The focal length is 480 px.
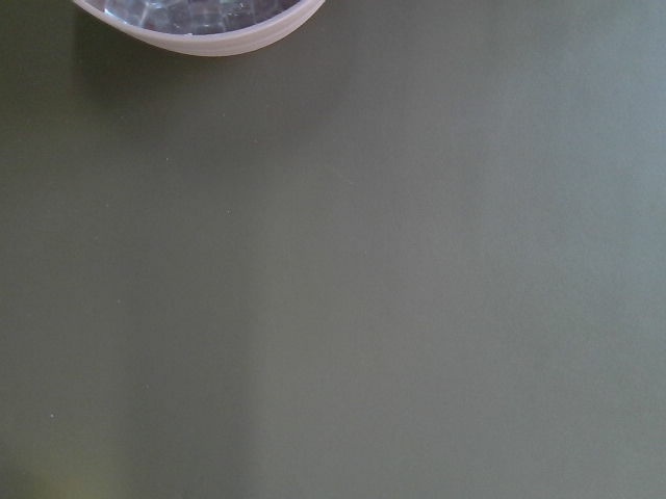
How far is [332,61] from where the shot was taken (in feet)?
1.137

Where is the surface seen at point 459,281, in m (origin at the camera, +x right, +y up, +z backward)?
(0.091, -0.024, -0.351)

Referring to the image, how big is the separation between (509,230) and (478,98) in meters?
0.099

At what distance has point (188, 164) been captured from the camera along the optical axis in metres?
0.345

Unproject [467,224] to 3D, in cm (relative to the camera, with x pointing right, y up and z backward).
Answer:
(9.7, 1.7, -35.0)

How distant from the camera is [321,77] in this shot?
1.137 ft

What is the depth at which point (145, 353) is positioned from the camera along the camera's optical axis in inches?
13.60

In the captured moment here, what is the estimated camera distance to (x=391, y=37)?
348 millimetres

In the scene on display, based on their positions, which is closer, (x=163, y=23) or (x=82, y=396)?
(x=163, y=23)

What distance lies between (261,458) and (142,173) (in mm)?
223

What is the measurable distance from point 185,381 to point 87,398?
0.071 meters

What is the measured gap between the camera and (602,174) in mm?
352

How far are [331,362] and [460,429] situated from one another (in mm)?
107

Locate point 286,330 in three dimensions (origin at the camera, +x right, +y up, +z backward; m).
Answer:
(-0.034, -0.059, -0.348)

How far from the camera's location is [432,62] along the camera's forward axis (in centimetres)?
34.8

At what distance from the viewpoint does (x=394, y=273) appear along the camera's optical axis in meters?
0.349

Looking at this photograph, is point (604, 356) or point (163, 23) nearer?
point (163, 23)

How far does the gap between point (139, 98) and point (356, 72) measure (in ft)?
0.512

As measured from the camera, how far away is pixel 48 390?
1.128 feet

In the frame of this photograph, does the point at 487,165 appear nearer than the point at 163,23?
No

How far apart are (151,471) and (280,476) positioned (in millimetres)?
93
